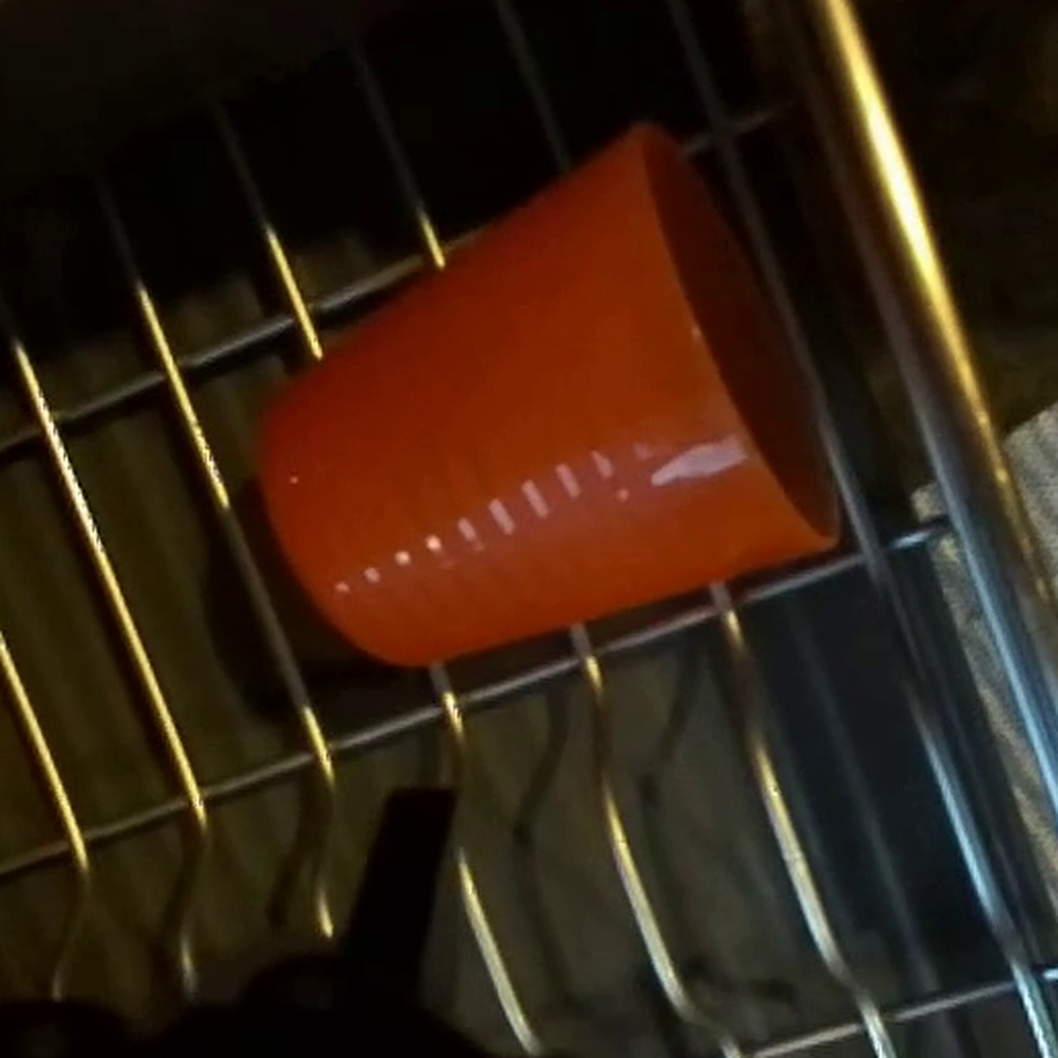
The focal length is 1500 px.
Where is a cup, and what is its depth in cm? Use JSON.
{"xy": [544, 427], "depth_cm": 23.4}
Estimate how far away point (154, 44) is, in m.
0.241
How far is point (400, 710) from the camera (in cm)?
32.0
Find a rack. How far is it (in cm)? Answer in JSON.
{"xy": [1034, 599], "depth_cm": 23.5}
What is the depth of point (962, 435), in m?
0.234
